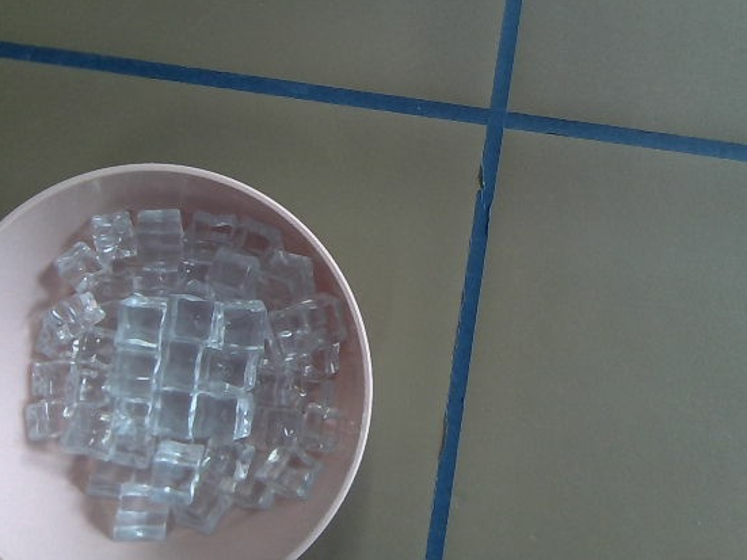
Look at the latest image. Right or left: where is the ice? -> left
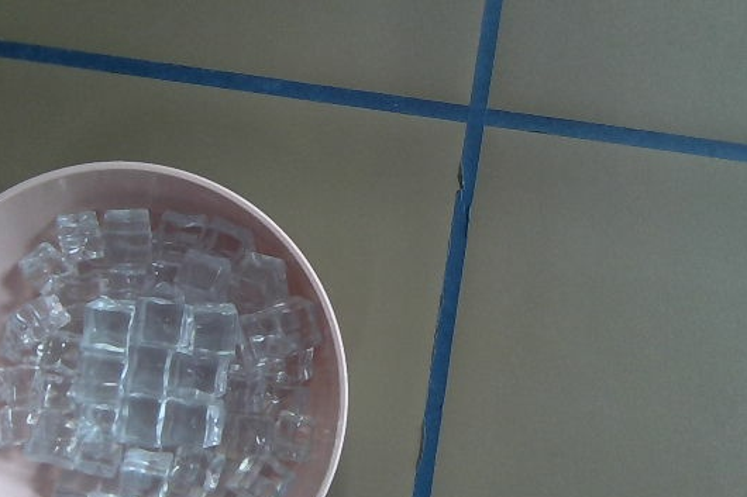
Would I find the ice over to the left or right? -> left
